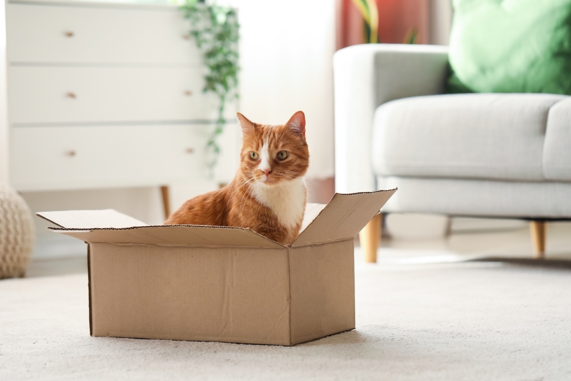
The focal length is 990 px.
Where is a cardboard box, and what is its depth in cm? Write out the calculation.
Pixel: (220, 275)
Edges: (89, 278), (352, 272)
Size in the image = sqrt((352 - 89)^2 + (278 - 272)^2) = 263 px
True size ≈ 46.6 cm
Distance from the camera = focal length * true size / size in the image = 990 * 46.6 / 263 = 175.4 cm
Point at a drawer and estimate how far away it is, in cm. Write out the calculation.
Pixel: (109, 95)
Edges: (8, 92), (230, 105)
Size in the image = sqrt((230 - 8)^2 + (105 - 92)^2) = 222 px
True size ≈ 68.6 cm
Distance from the camera = focal length * true size / size in the image = 990 * 68.6 / 222 = 305.9 cm
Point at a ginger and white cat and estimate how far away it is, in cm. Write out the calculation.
Pixel: (259, 184)
Edges: (220, 225), (305, 118)
Size in the image = sqrt((305 - 220)^2 + (225 - 118)^2) = 137 px
True size ≈ 25.4 cm
Distance from the camera = focal length * true size / size in the image = 990 * 25.4 / 137 = 183.5 cm
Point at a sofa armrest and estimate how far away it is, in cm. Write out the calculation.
Pixel: (372, 91)
Edges: (336, 190), (407, 45)
Size in the image = sqrt((407 - 336)^2 + (190 - 45)^2) = 161 px
True size ≈ 46.3 cm
Distance from the camera = focal length * true size / size in the image = 990 * 46.3 / 161 = 284.7 cm
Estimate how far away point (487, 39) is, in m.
2.910
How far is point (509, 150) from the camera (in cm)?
245.3
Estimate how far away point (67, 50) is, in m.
2.979
